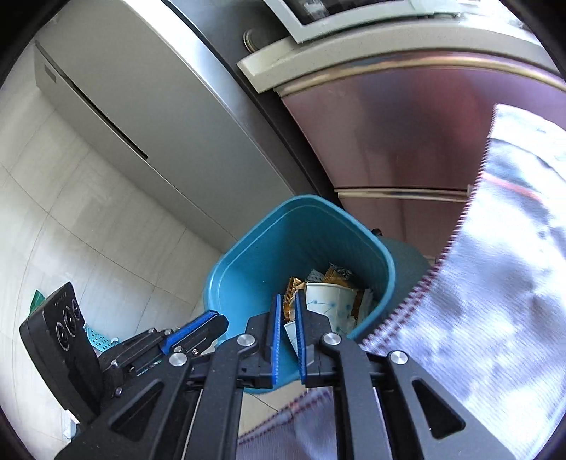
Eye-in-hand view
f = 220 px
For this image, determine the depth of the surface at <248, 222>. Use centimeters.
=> The camera is 80.9 centimeters from the surface at <248, 222>.
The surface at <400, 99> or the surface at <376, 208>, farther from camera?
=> The more distant is the surface at <376, 208>.
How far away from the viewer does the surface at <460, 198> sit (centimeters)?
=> 38.2 centimeters or so.
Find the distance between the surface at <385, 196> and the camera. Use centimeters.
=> I'd estimate 51.9 centimeters.
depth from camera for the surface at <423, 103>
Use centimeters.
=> It's 25.9 centimeters away.
